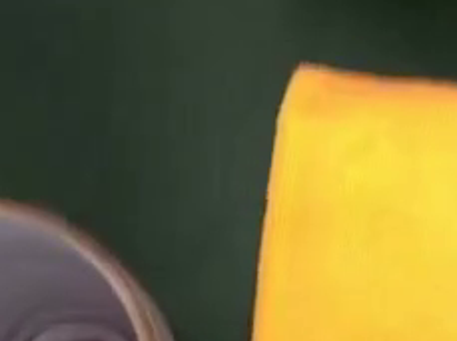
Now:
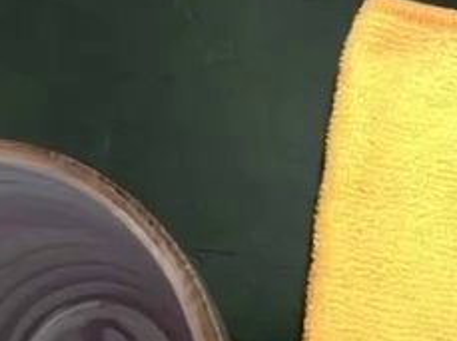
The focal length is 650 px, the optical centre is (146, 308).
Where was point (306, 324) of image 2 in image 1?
[254, 334]
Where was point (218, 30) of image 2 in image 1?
[180, 94]
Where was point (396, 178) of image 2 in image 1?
[325, 214]
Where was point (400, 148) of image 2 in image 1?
[328, 189]
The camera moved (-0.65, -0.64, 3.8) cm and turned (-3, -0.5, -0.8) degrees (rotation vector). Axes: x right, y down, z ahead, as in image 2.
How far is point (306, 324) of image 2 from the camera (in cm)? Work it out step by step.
Same point in image 1: (254, 334)
Lens distortion: small
With the camera's turn undone = (254, 334) rotated by (3, 0.5, 0.8) degrees = (260, 302)
Shift in x = 260 − 306 = -46 px
Pixels from centre = 260 − 146 = 114 px
Depth = (focal length × move right − pixels from centre × move ahead) / shift = (650 × (-0.65) − 114 × 3.8) / (-46) = (-422.5 − 433.2) / (-46) = -855.7 / (-46) = 18.6 cm
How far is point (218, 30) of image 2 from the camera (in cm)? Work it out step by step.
Same point in image 1: (180, 94)
Lens distortion: small
With the camera's turn undone = (180, 94) rotated by (3, 0.5, 0.8) degrees = (190, 56)
Shift in x = 190 − 218 = -28 px
Pixels from centre = 190 − 146 = 44 px
Depth = (focal length × move right − pixels from centre × move ahead) / shift = (650 × (-0.65) − 44 × 3.8) / (-28) = (-422.5 − 167.2) / (-28) = -589.7 / (-28) = 21.1 cm
